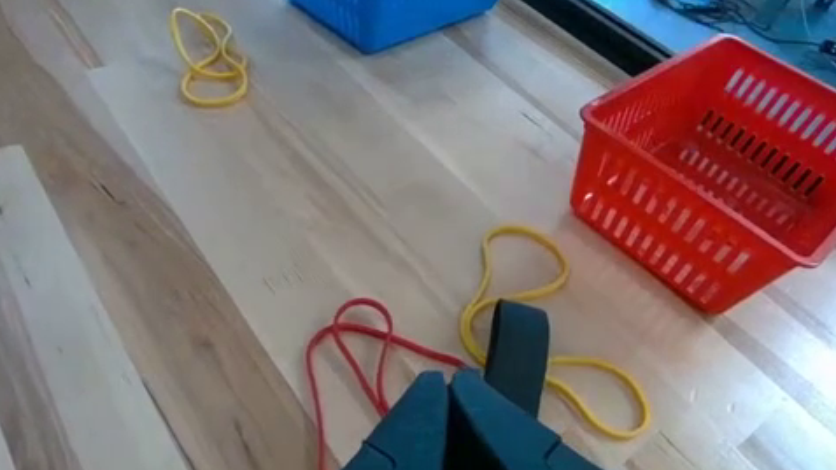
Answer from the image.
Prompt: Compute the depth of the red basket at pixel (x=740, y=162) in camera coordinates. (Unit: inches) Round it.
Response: about 13 inches

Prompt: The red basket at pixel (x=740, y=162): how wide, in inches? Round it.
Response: about 4 inches

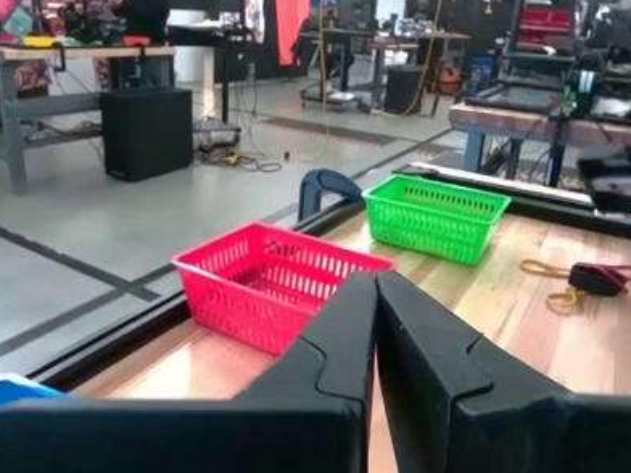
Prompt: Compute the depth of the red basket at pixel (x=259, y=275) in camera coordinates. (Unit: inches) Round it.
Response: about 19 inches

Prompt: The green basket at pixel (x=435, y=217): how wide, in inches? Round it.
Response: about 6 inches

